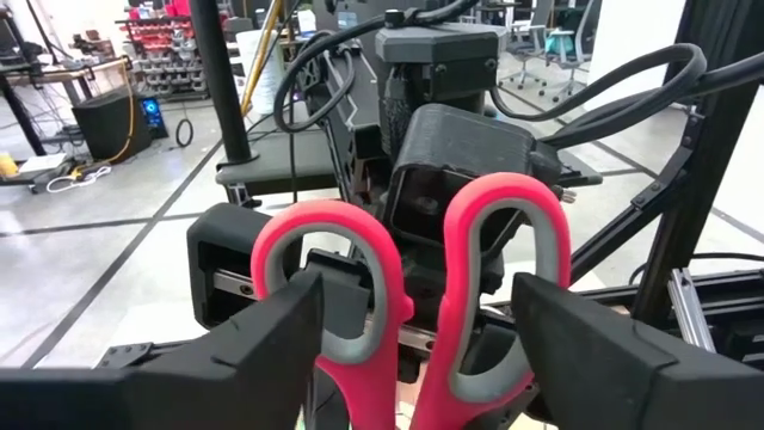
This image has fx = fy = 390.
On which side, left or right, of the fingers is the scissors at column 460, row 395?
right
